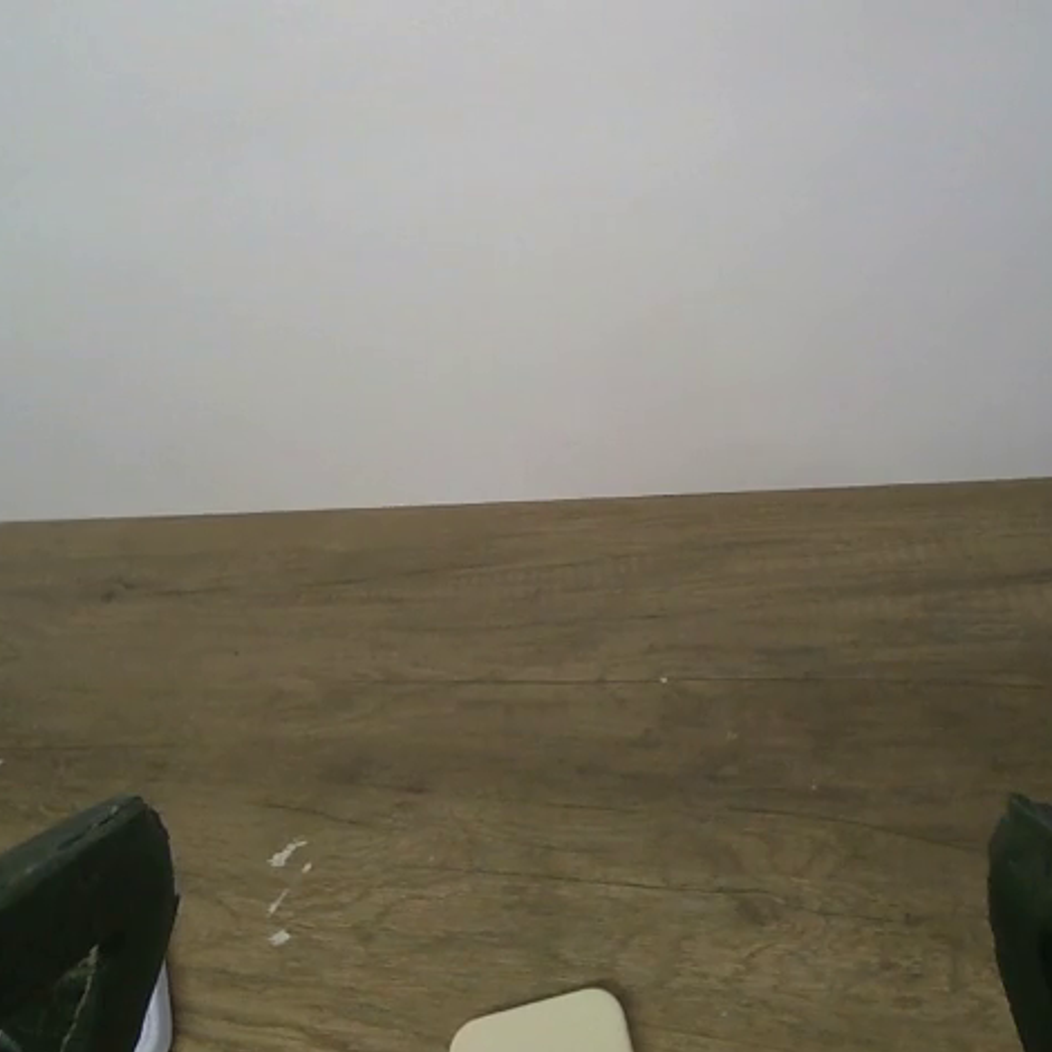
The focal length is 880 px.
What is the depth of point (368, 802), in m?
0.476
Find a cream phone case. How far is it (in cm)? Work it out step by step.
Location: (567, 1035)
Opposite edges: (459, 1031), (627, 1031)
Size in pixels = 627 - 459 = 168 px
Actual size ≈ 7.2 cm
Distance from the camera = focal length * actual size / size in pixels = 880 * 7.2 / 168 = 37.7 cm
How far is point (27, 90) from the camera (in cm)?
49.1
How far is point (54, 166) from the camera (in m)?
0.521
